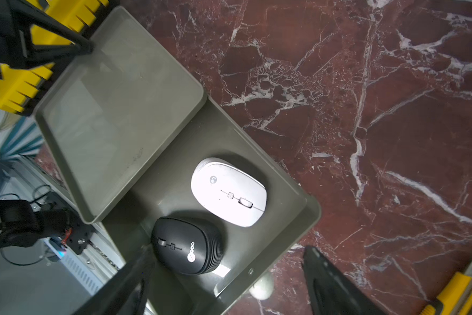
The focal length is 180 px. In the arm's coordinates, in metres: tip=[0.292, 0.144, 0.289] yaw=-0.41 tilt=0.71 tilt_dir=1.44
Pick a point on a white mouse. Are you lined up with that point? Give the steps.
White mouse: at (228, 192)
Where the gripper would land if lowered vertically: (251, 222)
Offset right in the image ≈ -0.024 m
Offset up in the image ≈ 0.033 m
Image right, in the arm's axes = (cos(yaw), sin(yaw)) = (cos(-0.41), sin(-0.41)) = (0.917, -0.399)
Image up, in the arm's axes = (-sin(yaw), cos(yaw)) = (0.399, 0.917)
Move = offset right × image right + offset up × image up = -0.024 × (0.917, -0.399) + 0.033 × (0.399, 0.917) = (-0.009, 0.040) m
New position = tip + move = (0.292, 0.144) + (-0.009, 0.040) = (0.283, 0.184) m
Length of the move = √((-0.009)² + 0.040²) = 0.041 m
Lined up (within 0.02 m)? 0.041 ≥ 0.02, so no
